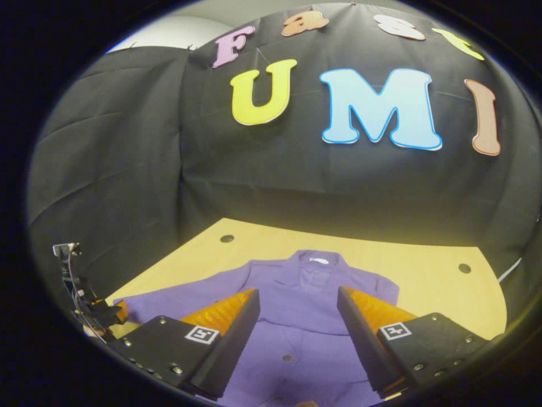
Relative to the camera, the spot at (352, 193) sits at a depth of 51 cm.
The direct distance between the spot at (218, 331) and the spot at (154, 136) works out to 108 cm.
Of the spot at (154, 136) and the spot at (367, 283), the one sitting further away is the spot at (154, 136).
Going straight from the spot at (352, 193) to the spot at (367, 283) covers 30 cm.
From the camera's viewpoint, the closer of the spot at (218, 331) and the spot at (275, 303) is the spot at (218, 331).
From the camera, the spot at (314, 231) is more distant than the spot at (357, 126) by 21 cm.
